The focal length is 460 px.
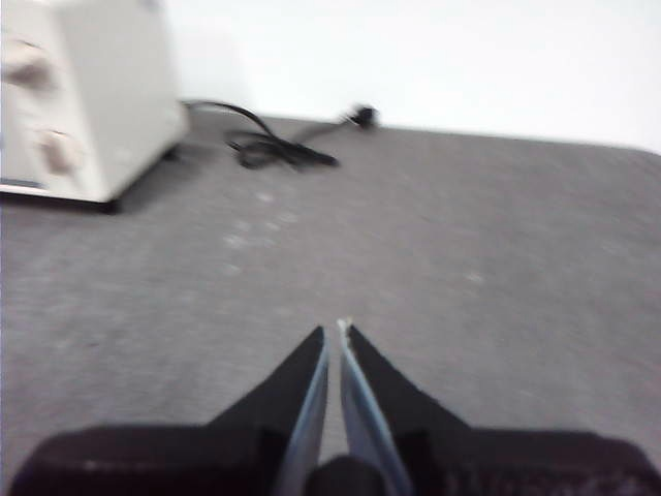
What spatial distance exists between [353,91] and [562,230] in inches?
15.30

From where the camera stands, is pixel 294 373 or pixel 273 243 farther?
pixel 273 243

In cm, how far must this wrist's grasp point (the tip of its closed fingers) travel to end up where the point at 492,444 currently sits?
8.1

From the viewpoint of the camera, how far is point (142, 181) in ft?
1.809

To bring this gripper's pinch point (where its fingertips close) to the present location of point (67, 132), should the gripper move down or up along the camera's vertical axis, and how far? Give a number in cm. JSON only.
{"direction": "up", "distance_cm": 12.7}

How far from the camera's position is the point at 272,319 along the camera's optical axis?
377 mm

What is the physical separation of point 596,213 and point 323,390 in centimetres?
54.5

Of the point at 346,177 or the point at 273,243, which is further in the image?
the point at 346,177

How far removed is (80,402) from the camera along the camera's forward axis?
303 mm

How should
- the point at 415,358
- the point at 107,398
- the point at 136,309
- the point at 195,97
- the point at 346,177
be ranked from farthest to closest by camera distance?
the point at 195,97 → the point at 346,177 → the point at 136,309 → the point at 415,358 → the point at 107,398

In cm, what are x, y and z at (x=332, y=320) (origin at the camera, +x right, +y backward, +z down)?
(-0.5, -38.0, 6.1)

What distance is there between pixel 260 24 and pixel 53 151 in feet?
1.300

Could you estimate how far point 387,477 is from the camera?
0.254 ft

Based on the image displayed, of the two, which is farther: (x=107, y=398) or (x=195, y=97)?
(x=195, y=97)

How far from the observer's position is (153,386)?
0.316 m

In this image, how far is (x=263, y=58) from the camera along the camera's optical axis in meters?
0.726

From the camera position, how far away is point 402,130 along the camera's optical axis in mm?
750

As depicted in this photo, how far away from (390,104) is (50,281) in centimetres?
53.9

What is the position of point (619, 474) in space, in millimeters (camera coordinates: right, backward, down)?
(31, -52, 26)

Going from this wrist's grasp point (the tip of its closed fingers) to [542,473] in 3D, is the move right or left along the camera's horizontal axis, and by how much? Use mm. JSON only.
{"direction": "right", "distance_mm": 23}

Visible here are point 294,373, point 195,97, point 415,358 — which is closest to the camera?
point 294,373

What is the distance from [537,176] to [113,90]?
52.1 centimetres

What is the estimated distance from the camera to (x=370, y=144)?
0.696m

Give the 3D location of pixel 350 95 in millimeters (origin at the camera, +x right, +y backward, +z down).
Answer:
(19, -741, -240)

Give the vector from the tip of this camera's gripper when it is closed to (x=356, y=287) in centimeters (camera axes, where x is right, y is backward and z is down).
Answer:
(1.6, -28.2, 1.1)

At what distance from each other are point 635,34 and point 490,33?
19.5cm

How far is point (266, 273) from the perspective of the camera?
425 millimetres
